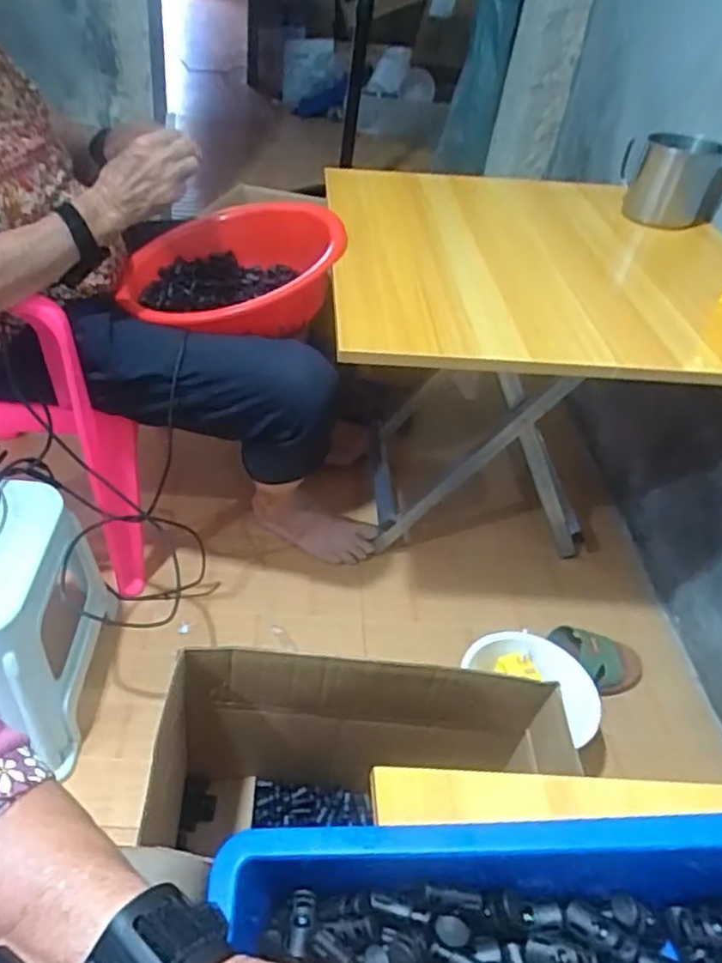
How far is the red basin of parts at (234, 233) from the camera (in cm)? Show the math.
Edges: (124, 269), (331, 269)
True span ~ 30.7 cm
Span in pixels = 331 - 124 = 207 px
Focal length ~ 680 px
Distance from the camera = focal length * true span / span in pixels = 680 * 30.7 / 207 = 100.9 cm
